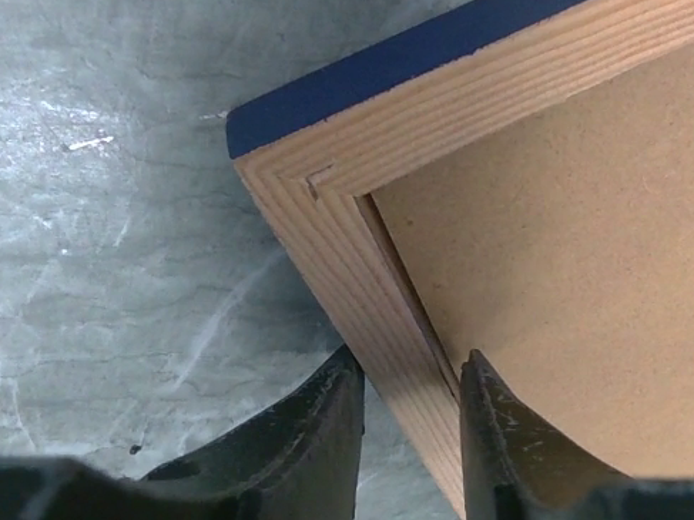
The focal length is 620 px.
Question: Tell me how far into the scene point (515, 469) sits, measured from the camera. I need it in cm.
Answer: 7.4

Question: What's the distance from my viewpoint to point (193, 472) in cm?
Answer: 7.6

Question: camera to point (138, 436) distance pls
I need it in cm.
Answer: 15.6

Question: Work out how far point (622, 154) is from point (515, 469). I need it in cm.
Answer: 8.1

